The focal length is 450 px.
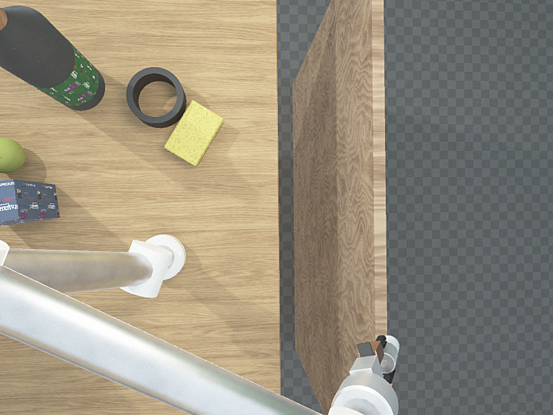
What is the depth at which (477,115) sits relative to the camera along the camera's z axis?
184.7cm

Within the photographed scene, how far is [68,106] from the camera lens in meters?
0.79

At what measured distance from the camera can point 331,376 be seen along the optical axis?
1.09 m

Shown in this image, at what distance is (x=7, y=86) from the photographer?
0.81 m

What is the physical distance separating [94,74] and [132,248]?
1.074 ft

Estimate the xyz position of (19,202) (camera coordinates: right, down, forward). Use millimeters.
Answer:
(-383, -8, 670)

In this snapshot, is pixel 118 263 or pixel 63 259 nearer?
pixel 63 259

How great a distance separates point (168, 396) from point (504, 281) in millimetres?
1802

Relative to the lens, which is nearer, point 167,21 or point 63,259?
point 63,259

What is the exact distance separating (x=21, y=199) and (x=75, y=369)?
0.34 m

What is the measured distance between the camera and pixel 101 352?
1.196 ft

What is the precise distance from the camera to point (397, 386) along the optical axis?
5.948 ft

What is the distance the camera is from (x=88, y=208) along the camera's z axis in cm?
82.3

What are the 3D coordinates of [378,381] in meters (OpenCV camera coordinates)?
(0.121, 0.206, 0.535)

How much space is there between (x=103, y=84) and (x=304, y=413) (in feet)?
2.17

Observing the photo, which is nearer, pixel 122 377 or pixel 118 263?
pixel 122 377

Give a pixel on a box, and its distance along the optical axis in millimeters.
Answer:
(27, 201), 697 millimeters

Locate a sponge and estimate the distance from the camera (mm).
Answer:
(194, 133), 807 mm

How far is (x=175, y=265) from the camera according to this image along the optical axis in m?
0.80
